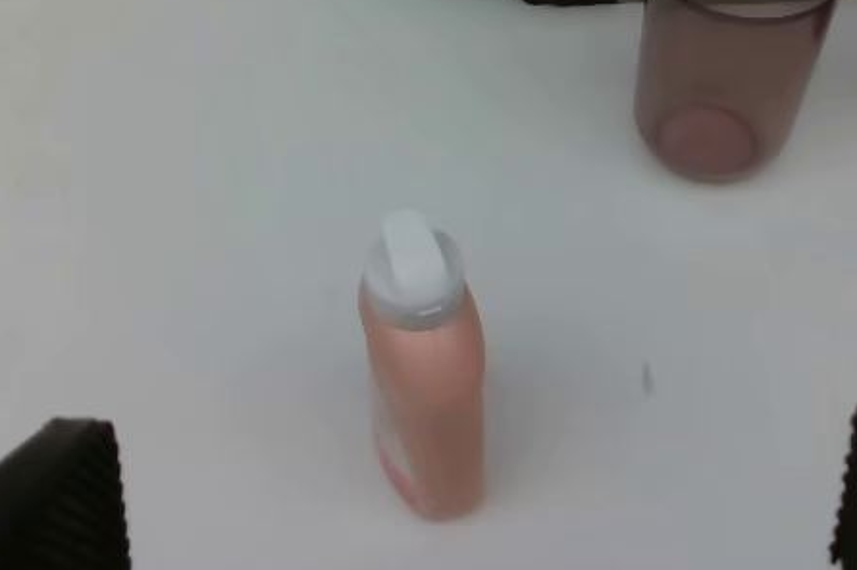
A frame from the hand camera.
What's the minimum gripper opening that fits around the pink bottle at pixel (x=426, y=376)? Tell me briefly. About 3.4 cm.
